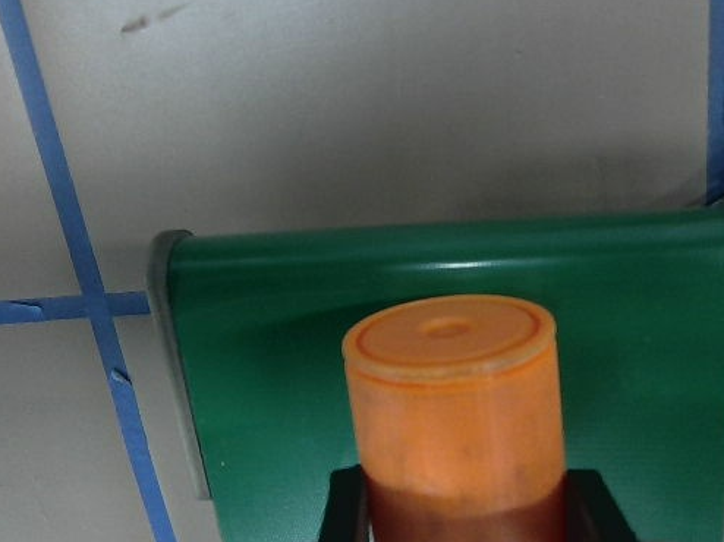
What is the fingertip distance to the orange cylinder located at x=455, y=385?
It's 0.046 m.
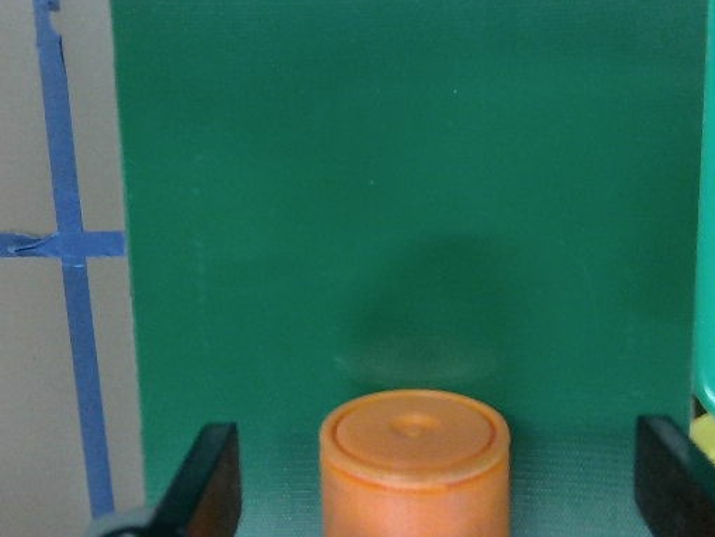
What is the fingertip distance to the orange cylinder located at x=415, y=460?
It's 0.017 m.
